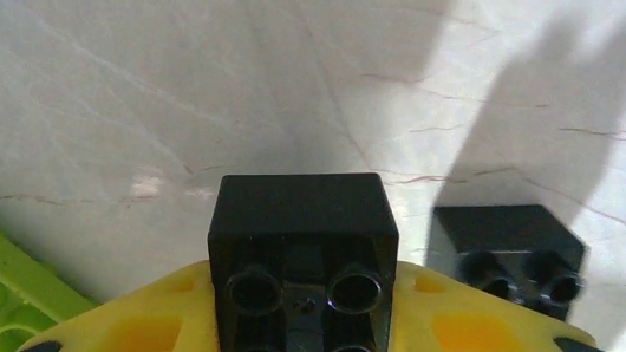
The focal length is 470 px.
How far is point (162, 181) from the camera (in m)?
0.114
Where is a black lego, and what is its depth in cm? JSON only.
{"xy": [302, 209], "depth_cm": 8.5}
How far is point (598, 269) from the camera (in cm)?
13.3
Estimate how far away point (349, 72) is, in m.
0.108
